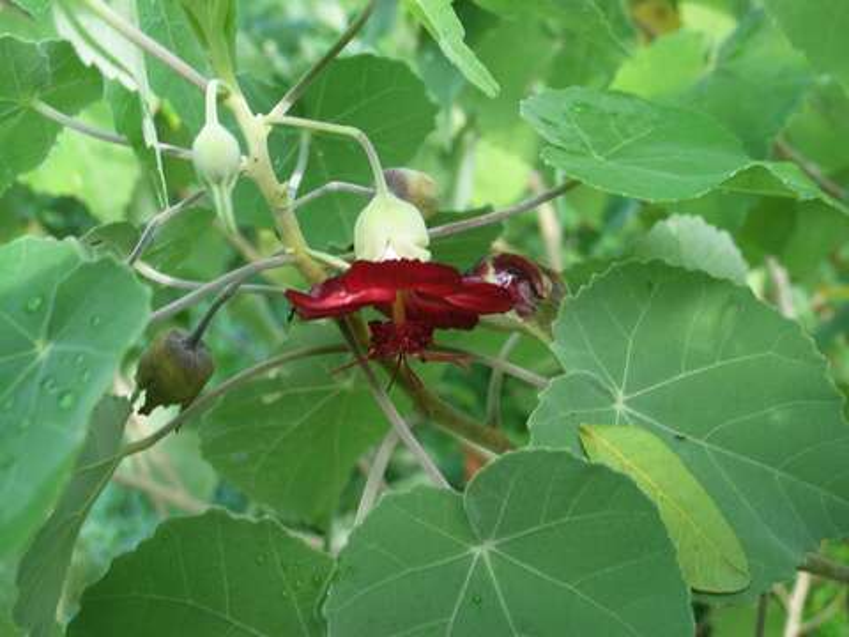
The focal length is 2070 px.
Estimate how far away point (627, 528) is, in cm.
43.1
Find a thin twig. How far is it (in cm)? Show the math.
Pixel: (223, 390)
Endpoints: (121, 452), (344, 345)
Apparent size = √((344 − 121)² + (452 − 345)²) = 247 px
Real size ≈ 5.8 cm
Distance from the camera = focal length × real size ÷ apparent size = 2070 × 5.8 ÷ 247 = 48.6 cm
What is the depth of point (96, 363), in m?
0.397
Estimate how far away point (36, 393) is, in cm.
40.5
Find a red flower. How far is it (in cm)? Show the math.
Pixel: (404, 301)
Endpoints: (289, 299), (512, 303)
Apparent size = √((512 − 289)² + (303 − 299)²) = 223 px
Real size ≈ 4.8 cm
Distance from the camera = focal length × real size ÷ apparent size = 2070 × 4.8 ÷ 223 = 44.6 cm
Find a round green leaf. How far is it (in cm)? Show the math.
Pixel: (342, 158)
Endpoints: (301, 223), (400, 62)
Apparent size = √((400 − 301)² + (223 − 62)²) = 189 px
Real size ≈ 5.0 cm
Distance from the camera = focal length × real size ÷ apparent size = 2070 × 5.0 ÷ 189 = 54.8 cm
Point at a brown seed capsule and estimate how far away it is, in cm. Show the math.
Pixel: (174, 370)
Endpoints: (142, 413), (200, 342)
Apparent size = √((200 − 142)² + (413 − 342)²) = 92 px
Real size ≈ 2.1 cm
Distance from the camera = focal length × real size ÷ apparent size = 2070 × 2.1 ÷ 92 = 47.2 cm
